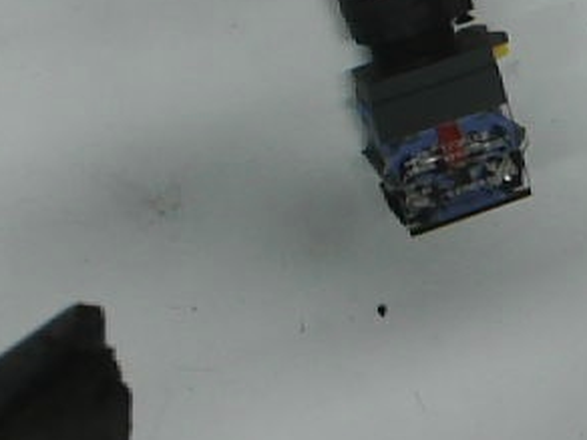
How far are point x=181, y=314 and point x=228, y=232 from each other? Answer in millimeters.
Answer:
24 millimetres.
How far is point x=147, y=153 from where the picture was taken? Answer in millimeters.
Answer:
251 millimetres.
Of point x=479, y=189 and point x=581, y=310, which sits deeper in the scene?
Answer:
Point x=581, y=310.
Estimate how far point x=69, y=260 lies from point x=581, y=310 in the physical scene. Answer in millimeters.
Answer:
136 millimetres.
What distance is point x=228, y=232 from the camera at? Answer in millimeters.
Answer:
257 millimetres.
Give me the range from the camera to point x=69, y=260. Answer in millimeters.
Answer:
255 millimetres.
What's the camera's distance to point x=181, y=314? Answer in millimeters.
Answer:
260 millimetres.
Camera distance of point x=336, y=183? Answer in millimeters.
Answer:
257 millimetres.
